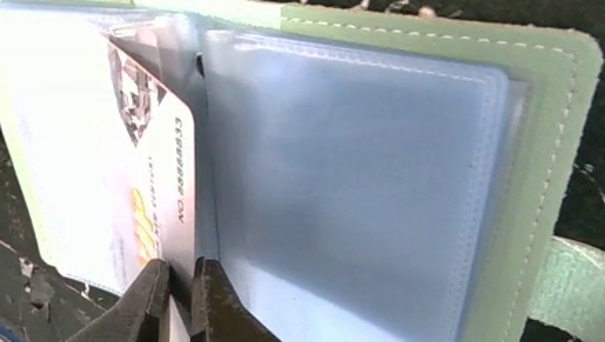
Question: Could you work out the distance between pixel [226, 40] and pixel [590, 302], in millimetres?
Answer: Roughly 91 mm.

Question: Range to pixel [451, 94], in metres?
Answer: Looks like 0.114 m.

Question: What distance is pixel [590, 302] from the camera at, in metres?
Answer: Roughly 0.127 m.

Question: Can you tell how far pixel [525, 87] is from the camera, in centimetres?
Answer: I'd say 11.2 cm.

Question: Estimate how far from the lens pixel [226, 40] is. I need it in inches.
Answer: Looks like 5.1 in.

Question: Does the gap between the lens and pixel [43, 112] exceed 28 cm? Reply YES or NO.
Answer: NO

